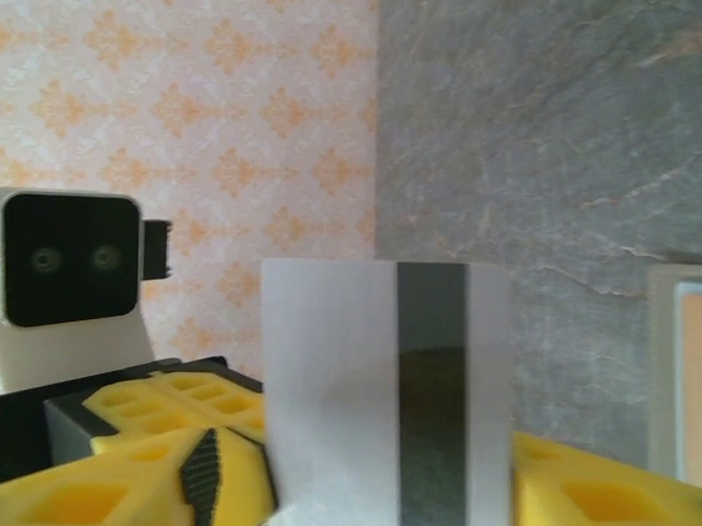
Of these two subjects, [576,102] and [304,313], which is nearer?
[304,313]

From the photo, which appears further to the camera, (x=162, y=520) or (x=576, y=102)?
(x=576, y=102)

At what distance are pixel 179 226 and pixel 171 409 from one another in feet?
1.61

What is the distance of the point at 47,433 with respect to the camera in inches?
5.44

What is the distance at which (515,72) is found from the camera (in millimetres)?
294

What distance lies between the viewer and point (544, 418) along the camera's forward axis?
0.29 m

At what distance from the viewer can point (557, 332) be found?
27.2 centimetres

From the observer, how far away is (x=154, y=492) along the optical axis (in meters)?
0.07

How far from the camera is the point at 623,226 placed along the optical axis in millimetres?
224

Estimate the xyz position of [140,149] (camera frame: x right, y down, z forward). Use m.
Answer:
(-0.240, -0.130, 0.557)

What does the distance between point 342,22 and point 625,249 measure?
1.541ft

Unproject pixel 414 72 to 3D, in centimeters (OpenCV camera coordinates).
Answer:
(5.6, -16.9, 43.7)

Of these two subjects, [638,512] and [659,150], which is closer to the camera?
[638,512]

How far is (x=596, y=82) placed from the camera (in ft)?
0.76

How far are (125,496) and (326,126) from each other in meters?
0.57

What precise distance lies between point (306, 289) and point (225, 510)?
50mm

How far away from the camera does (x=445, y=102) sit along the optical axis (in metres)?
0.39

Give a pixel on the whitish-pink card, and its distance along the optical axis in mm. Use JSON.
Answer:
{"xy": [326, 396], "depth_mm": 91}
